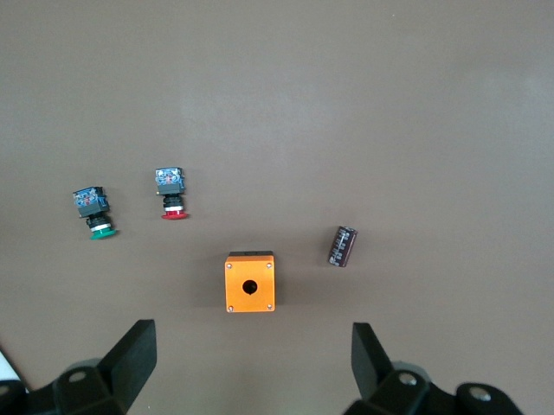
Need the left-right offset of the orange box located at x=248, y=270 wrt the fingertips. I need it in centimetres. Answer: left: 3.1cm
